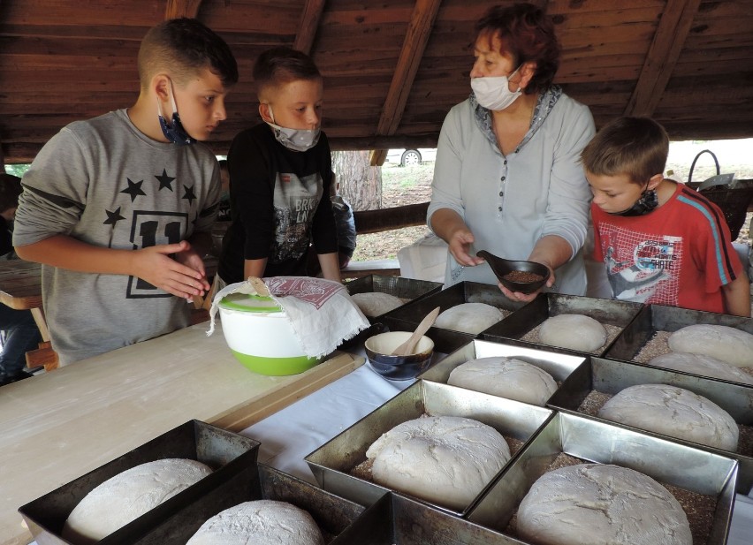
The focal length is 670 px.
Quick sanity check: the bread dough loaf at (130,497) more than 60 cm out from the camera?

Yes

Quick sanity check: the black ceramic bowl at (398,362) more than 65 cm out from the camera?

Yes

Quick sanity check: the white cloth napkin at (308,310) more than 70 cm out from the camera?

Yes

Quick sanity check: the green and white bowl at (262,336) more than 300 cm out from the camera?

No

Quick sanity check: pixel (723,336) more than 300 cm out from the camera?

No

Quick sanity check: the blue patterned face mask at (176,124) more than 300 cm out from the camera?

No

